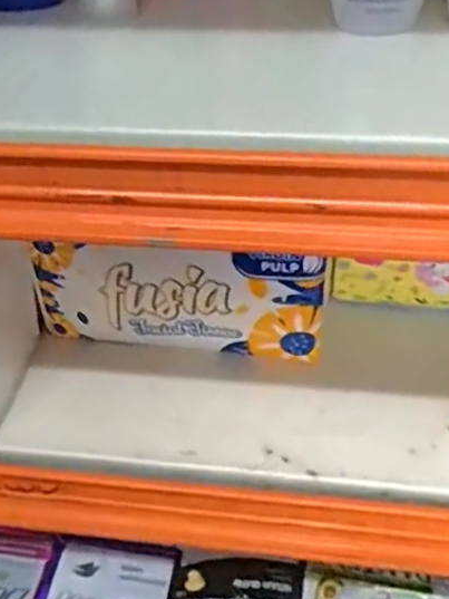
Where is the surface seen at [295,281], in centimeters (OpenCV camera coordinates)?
(3.8, -1.1, 35.4)

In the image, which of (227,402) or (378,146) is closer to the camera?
(378,146)

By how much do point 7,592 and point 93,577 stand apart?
0.06 m

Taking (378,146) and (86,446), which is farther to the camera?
(86,446)

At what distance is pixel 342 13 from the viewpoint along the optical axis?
27.2 cm

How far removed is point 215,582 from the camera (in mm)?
509

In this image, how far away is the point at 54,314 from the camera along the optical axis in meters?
0.41

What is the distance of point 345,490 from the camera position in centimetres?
35.1

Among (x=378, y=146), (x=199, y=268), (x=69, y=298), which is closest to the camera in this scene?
(x=378, y=146)

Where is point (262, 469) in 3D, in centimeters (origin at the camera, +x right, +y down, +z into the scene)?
(2.0, 8.5, 35.9)

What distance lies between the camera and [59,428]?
37.9 centimetres

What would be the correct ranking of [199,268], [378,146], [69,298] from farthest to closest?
1. [69,298]
2. [199,268]
3. [378,146]

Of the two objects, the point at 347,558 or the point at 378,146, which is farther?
the point at 347,558

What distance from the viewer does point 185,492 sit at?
36.0 cm

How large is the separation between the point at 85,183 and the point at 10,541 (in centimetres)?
41.8

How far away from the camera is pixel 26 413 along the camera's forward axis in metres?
0.39

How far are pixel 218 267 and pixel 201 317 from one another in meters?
0.04

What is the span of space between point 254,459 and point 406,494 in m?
0.08

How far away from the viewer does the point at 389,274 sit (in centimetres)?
41.0

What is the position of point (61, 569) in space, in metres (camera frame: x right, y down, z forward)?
(-0.121, 0.196, 0.532)

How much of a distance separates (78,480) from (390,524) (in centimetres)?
16.1

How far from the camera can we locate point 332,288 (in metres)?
0.43
